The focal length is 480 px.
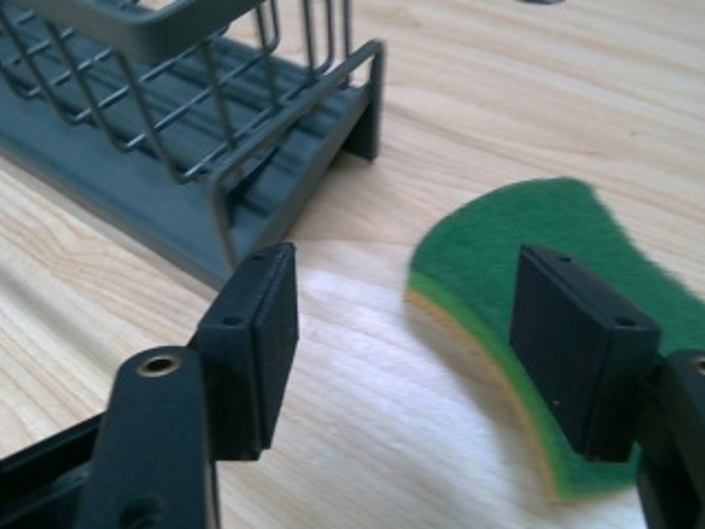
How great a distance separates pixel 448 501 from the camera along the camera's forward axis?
13.9cm

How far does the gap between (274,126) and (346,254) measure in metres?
0.062

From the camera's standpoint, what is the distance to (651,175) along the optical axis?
217mm

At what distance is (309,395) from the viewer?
15.9 cm

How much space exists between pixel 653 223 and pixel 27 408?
247 millimetres

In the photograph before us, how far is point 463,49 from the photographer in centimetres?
28.0

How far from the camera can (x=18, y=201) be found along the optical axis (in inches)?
8.33

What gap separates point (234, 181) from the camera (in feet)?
0.587

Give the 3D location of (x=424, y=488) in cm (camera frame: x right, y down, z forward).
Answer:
(2.1, 6.7, 14.1)

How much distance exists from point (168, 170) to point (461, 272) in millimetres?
110

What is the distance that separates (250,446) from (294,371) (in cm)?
8.8

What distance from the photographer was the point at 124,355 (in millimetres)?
168

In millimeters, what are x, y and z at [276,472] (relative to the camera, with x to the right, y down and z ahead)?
(-23, 63, 145)

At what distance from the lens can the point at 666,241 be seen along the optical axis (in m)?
0.194

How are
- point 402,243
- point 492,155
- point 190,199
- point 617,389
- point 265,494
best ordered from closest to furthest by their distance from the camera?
point 617,389, point 265,494, point 190,199, point 402,243, point 492,155

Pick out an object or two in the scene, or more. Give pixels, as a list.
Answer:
- sponge [562, 243]
- basket [155, 144]

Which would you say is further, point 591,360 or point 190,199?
point 190,199

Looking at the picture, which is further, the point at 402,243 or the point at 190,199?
the point at 402,243
